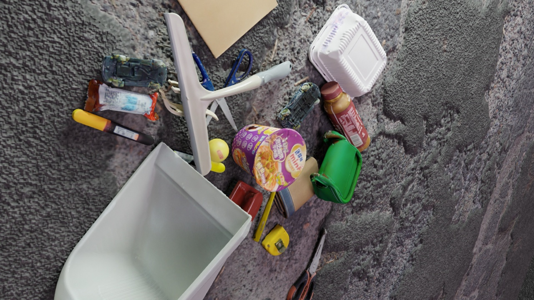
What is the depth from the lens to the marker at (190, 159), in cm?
64.4
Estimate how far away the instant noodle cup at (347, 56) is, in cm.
77.1
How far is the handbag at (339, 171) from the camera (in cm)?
79.9
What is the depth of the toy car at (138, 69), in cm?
53.6
